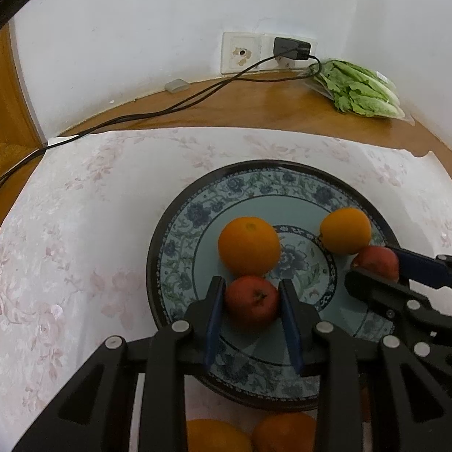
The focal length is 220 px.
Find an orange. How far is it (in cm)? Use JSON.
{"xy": [249, 250], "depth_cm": 11.6}
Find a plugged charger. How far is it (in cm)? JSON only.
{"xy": [294, 49], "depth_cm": 30.3}
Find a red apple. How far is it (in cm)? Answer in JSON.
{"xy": [251, 299], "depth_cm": 10.1}
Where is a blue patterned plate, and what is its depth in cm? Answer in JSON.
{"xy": [251, 372], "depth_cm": 9.9}
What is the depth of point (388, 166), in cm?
23.8
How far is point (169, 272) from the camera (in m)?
0.122
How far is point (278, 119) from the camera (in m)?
0.274
